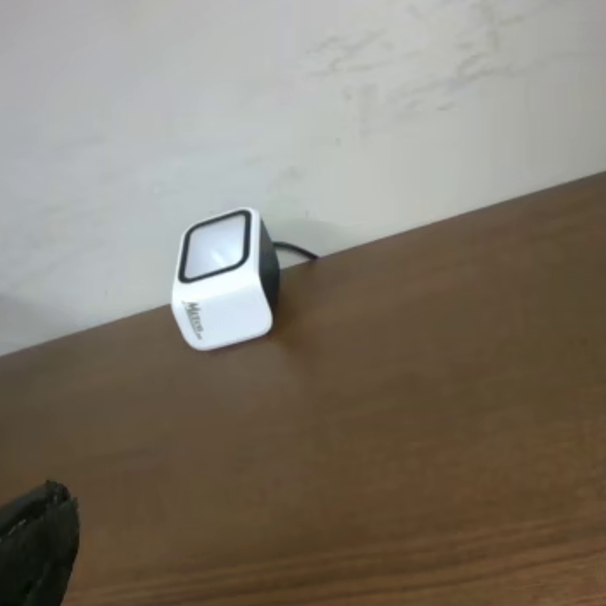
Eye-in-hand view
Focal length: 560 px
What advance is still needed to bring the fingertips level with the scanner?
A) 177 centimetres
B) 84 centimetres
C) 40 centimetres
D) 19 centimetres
C
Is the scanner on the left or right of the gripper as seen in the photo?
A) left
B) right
A
